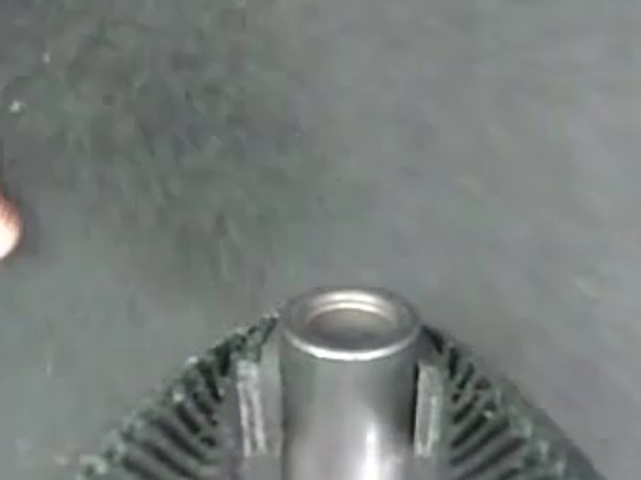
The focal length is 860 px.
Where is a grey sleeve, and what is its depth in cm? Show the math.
Position in the image: (345, 435)
Opposite edges: (284, 429), (415, 429)
Apparent size = 415 - 284 = 131 px
True size ≈ 1.8 cm
Depth = focal length × true size / apparent size = 860 × 1.8 / 131 = 11.8 cm
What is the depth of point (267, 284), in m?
0.149
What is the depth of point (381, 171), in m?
0.137
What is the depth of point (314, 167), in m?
0.137
